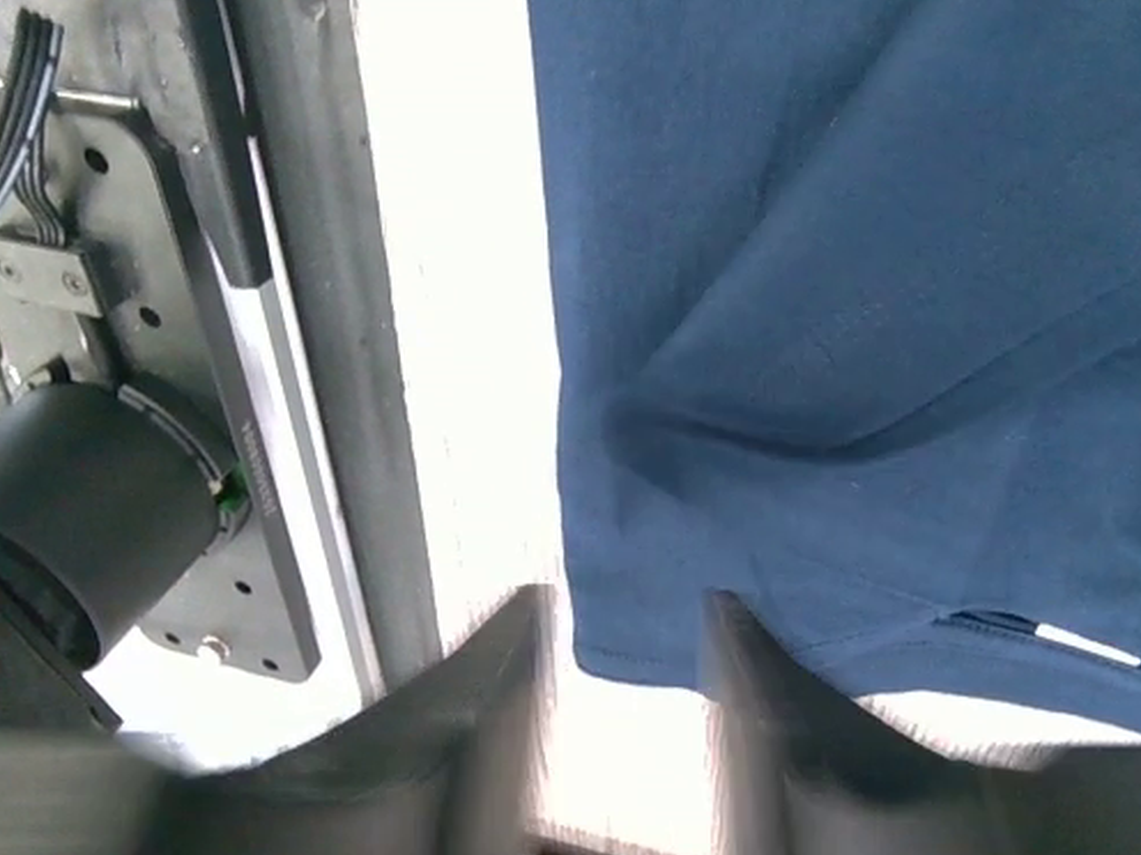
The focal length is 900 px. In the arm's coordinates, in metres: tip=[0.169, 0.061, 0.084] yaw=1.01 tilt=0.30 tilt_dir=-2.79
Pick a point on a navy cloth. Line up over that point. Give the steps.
Navy cloth: at (962, 258)
Where the gripper would land: (704, 379)
Gap right in the picture ≈ 0.048 m
Gap up in the picture ≈ 0.035 m
Picture right, in the arm's axes = (cos(yaw), sin(yaw)) = (cos(1.01), sin(1.01)) = (0.532, 0.847)
Picture up, in the arm's axes = (-sin(yaw), cos(yaw)) = (-0.847, 0.532)
Move = gap right * picture right + gap up * picture up = 0.048 * (0.532, 0.847) + 0.035 * (-0.847, 0.532) = (-0.004, 0.059) m
Target = tip + move = (0.169, 0.061) + (-0.004, 0.059) = (0.165, 0.120) m
Length of the move = sqrt((-0.004)^2 + 0.059^2) = 0.059 m
Lined up already (within 0.02 m)? 0.059 >= 0.02, so no
